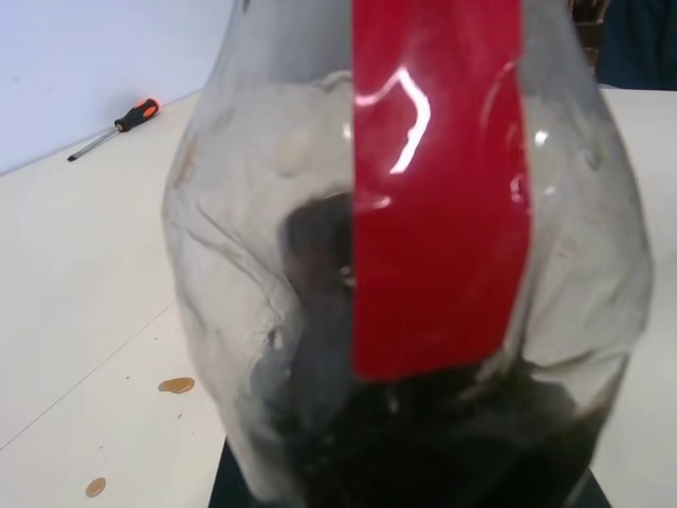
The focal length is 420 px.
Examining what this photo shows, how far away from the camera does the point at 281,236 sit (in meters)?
0.19

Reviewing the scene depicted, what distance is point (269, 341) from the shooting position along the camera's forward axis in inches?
6.77

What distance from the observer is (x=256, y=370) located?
0.541 ft

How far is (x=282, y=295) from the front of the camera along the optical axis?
182 mm

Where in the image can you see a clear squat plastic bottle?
[413, 274]

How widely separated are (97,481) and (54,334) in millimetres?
133

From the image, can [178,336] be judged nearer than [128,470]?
No

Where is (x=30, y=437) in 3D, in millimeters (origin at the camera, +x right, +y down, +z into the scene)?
(-173, 103, 230)

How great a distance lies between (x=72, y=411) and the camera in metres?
0.24

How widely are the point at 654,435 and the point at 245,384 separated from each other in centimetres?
19.6

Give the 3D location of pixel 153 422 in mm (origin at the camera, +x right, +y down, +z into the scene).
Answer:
(-104, 95, 231)

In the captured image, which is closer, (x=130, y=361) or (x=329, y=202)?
(x=329, y=202)

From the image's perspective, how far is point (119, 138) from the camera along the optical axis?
638 mm

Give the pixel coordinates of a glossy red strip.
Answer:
[437,189]

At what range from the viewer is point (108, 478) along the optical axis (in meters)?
0.21

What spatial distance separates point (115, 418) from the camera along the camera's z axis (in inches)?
9.26

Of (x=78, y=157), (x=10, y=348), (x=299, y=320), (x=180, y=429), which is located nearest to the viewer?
(x=299, y=320)

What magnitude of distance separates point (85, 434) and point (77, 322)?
103mm

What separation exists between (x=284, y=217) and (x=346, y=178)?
3.6 centimetres
